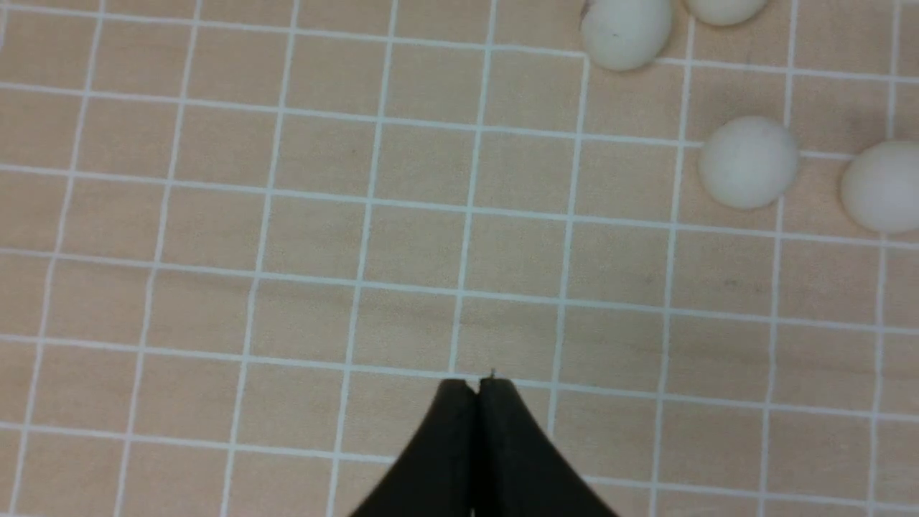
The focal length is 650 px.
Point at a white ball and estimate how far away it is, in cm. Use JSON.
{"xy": [748, 159], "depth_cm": 26.7}
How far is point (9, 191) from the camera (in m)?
0.309
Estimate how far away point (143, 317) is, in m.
0.302
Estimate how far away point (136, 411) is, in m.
0.297
